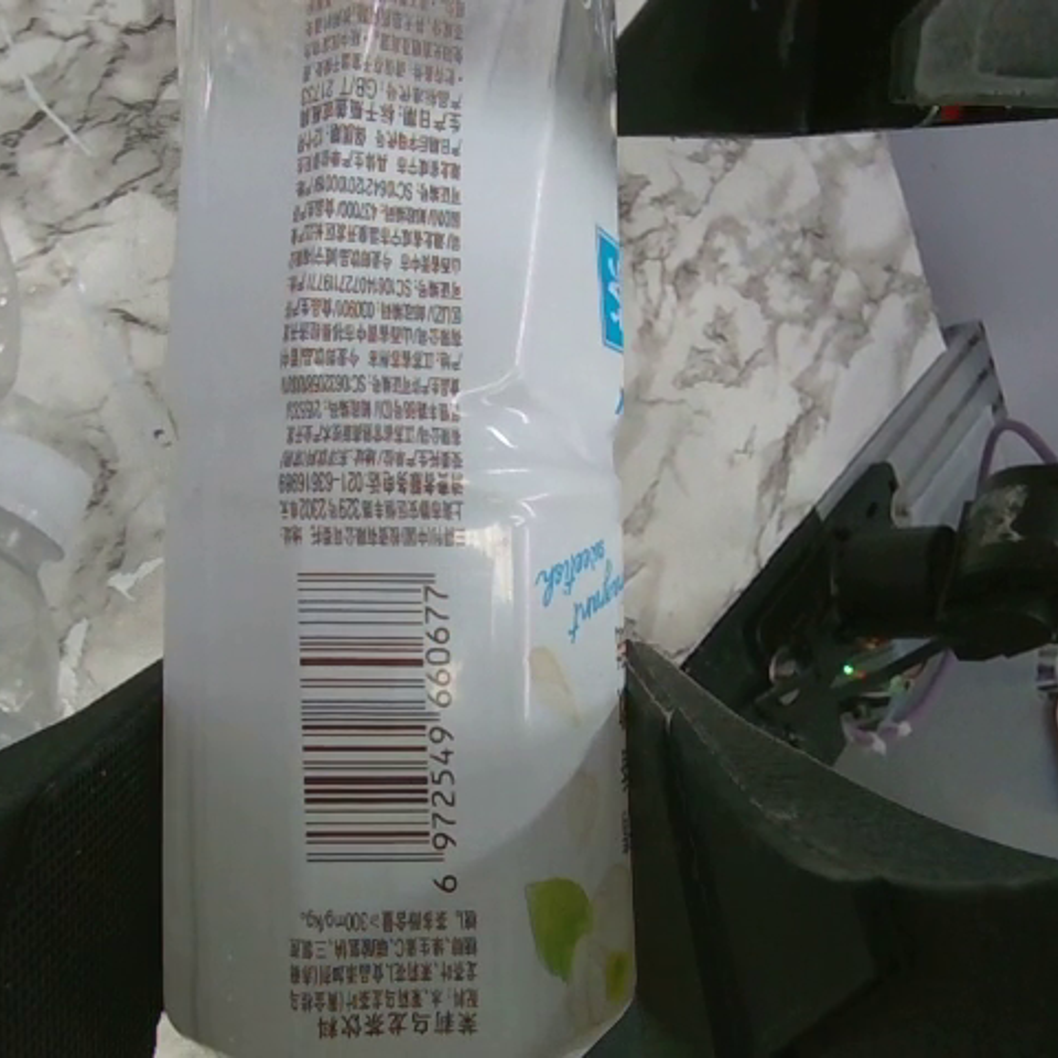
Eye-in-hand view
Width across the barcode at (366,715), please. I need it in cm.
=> Roughly 1.5 centimeters.
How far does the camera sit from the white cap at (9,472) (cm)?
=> Roughly 21.4 centimeters.
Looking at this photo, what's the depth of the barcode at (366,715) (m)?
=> Roughly 0.101 meters.
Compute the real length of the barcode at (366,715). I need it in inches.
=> Roughly 1.2 inches.
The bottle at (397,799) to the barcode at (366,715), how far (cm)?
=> Roughly 0.9 centimeters.
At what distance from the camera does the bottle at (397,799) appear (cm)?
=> Roughly 10.0 centimeters.
